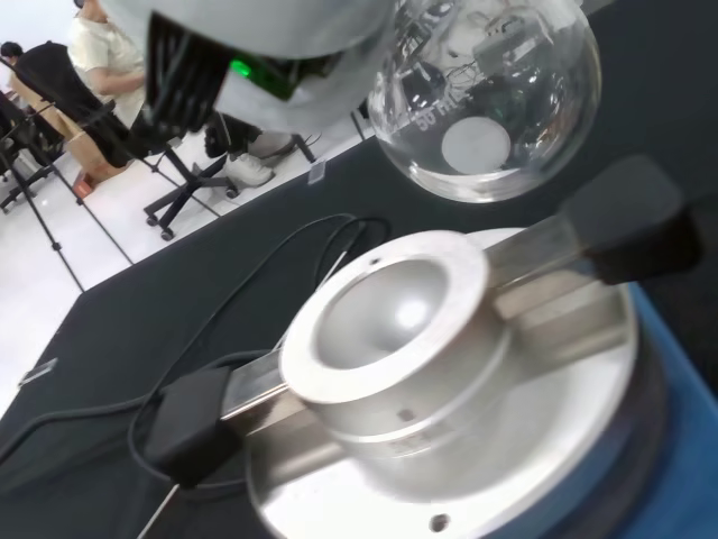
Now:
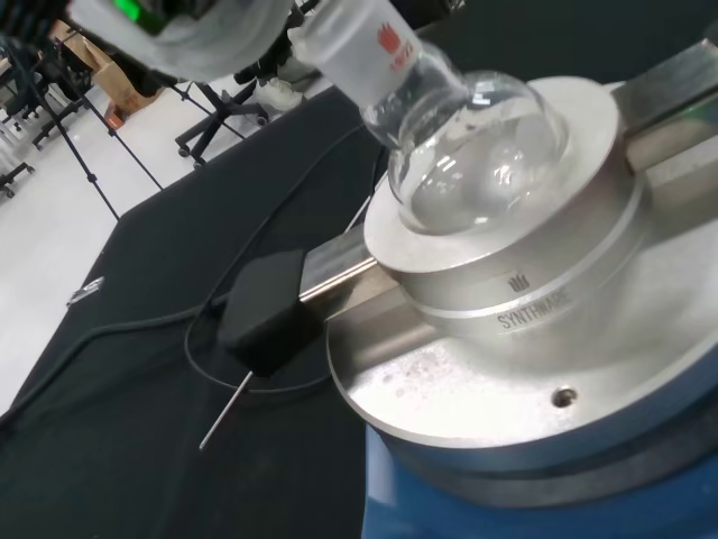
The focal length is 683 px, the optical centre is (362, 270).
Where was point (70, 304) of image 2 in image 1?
[21, 385]
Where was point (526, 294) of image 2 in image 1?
[412, 425]
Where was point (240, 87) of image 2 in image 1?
[211, 160]
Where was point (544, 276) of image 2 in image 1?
[427, 409]
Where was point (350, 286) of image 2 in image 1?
[268, 406]
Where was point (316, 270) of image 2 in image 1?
[238, 389]
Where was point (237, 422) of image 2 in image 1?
[174, 517]
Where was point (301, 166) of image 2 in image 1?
[255, 257]
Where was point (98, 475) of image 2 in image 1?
out of view
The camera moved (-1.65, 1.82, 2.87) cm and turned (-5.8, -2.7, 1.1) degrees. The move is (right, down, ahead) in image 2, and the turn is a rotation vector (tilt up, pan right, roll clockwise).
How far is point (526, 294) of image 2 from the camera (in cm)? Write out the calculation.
In image 1: (412, 425)
Lens distortion: small
Corrected for the turn = (412, 425) rotated by (5.8, 2.7, -1.1) degrees = (446, 353)
Disparity in x = 446 − 526 = -80 px
Pixels from centre = 446 − 362 = 84 px
Depth = (focal length × move right − pixels from centre × move ahead) / disparity = (683 × (-1.65) − 84 × 2.87) / (-80) = (-1126.95 − 241.08) / (-80) = -1368.03 / (-80) = 17.1 cm
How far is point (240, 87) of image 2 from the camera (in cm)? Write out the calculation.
In image 1: (211, 160)
Lens distortion: small
Corrected for the turn = (211, 160) rotated by (5.8, 2.7, -1.1) degrees = (239, 92)
Disparity in y = 92 − 87 = 5 px, too small to triangulate
Depth ≈ 371.0 cm
